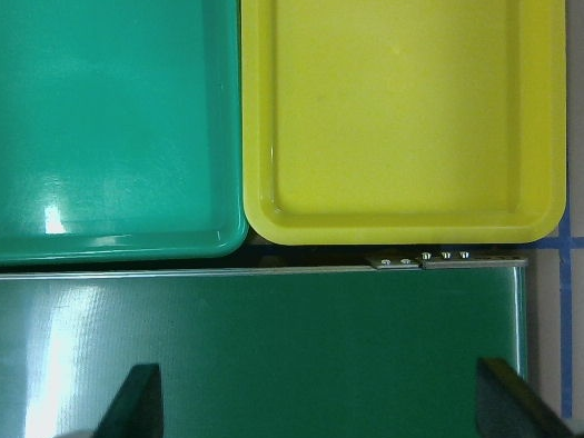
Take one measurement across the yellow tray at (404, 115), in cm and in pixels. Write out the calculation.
Real span ≈ 26.3 cm
Opposite edges: (243, 82), (564, 82)
Span in the image = 564 - 243 = 321 px
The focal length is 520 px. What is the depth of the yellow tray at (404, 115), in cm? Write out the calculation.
Depth = focal length * real span / span in the image = 520 * 26.3 / 321 = 42.6 cm
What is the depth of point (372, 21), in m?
0.449
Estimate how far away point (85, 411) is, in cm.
38.8
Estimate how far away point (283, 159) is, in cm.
45.0
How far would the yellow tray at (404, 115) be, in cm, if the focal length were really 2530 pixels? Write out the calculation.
Depth = focal length * real span / span in the image = 2530 * 26.3 / 321 = 207.3 cm
